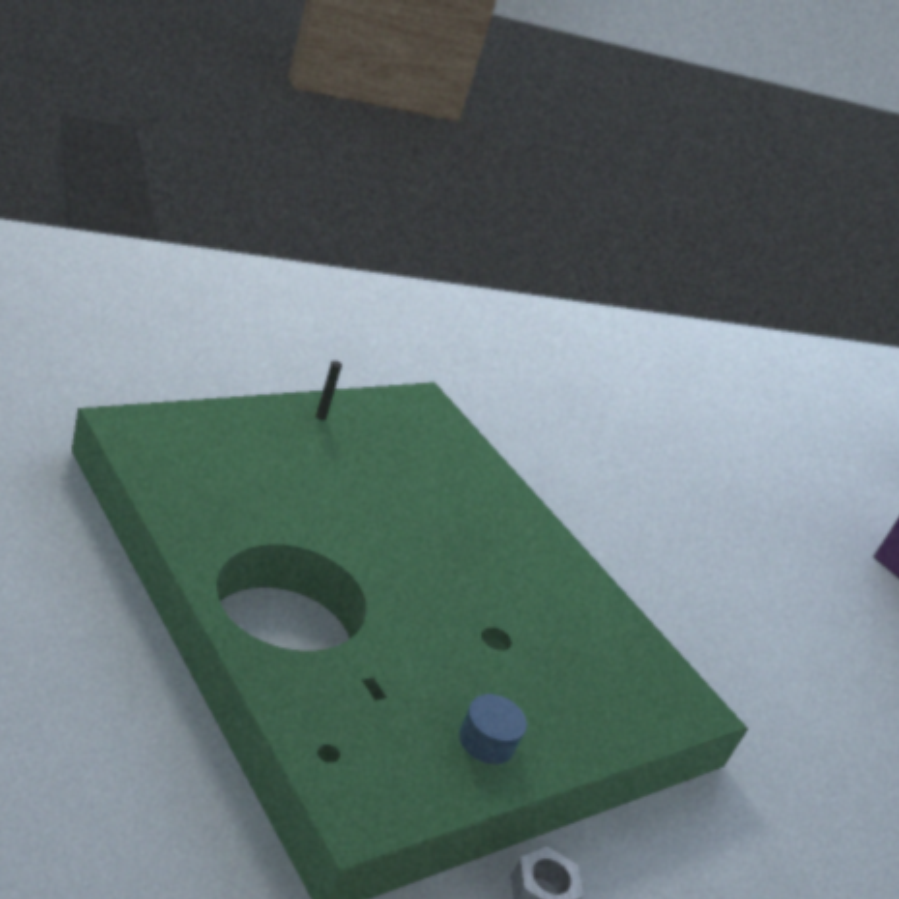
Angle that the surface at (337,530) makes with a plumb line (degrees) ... 90
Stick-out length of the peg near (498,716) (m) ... 0.010
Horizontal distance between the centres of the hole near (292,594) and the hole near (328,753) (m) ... 0.059
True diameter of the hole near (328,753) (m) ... 0.006
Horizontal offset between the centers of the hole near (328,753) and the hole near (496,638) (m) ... 0.075
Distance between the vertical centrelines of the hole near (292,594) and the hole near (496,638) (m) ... 0.063
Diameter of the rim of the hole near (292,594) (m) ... 0.045
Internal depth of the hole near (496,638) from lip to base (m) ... 0.004
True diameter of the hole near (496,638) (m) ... 0.010
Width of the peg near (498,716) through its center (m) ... 0.016
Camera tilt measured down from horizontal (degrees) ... 32
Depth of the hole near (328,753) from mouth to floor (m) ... 0.005
